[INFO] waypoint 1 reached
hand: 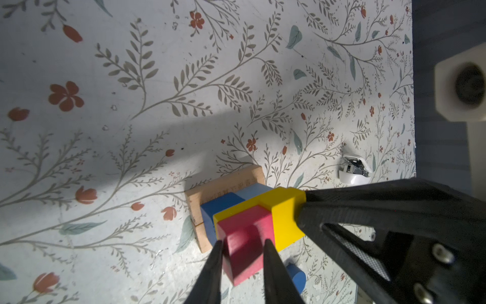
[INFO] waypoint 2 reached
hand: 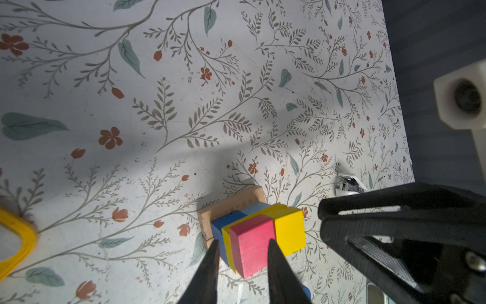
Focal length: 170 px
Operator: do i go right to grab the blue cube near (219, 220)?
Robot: No
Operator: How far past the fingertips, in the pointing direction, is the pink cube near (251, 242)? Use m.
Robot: 0.018 m
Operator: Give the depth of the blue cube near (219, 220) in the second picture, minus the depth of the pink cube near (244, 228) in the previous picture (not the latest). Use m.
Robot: 0.071 m
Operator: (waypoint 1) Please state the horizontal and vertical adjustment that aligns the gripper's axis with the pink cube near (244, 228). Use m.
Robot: 0.002 m to the right, then 0.013 m up
